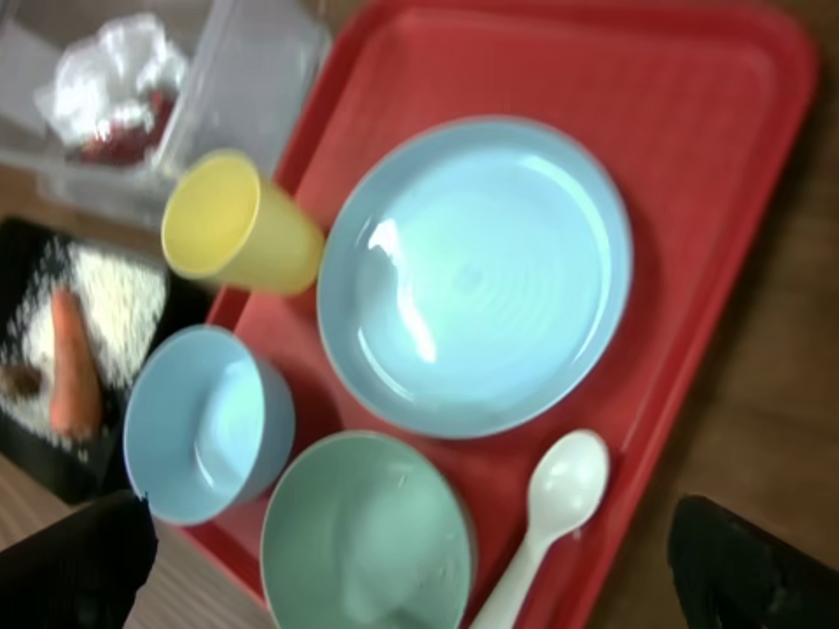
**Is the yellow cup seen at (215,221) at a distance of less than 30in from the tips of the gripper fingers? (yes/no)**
yes

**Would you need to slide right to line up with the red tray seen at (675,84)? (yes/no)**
yes

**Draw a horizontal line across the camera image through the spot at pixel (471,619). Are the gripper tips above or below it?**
The gripper tips appear above the spot at pixel (471,619) in the camera image.

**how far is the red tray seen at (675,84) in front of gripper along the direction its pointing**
Close to 26.2cm.

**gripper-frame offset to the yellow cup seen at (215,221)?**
It's 12.5cm to the left, 2.6cm down and 28.3cm forward.

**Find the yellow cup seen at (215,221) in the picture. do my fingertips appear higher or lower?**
In the picture, the fingertips appear lower than the yellow cup seen at (215,221).

